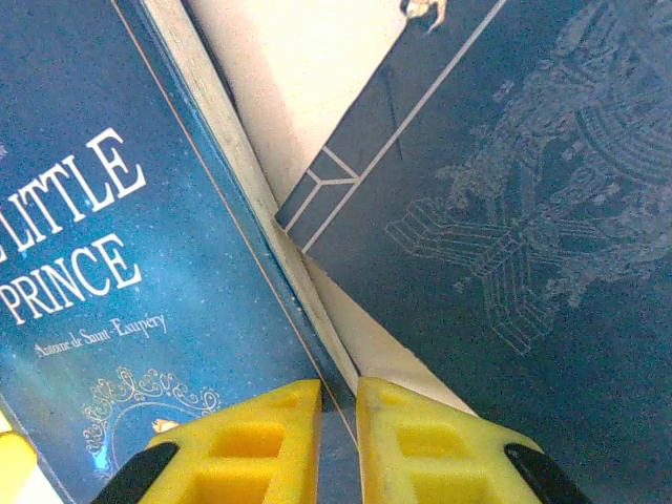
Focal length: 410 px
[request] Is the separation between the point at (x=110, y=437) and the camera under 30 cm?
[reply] Yes
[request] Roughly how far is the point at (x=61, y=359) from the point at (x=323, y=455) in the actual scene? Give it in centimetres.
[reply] ~8.6 cm
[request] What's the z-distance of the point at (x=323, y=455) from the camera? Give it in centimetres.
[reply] ~10.0 cm
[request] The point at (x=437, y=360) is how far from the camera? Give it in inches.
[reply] ~3.2 in
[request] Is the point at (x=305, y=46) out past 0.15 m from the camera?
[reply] No
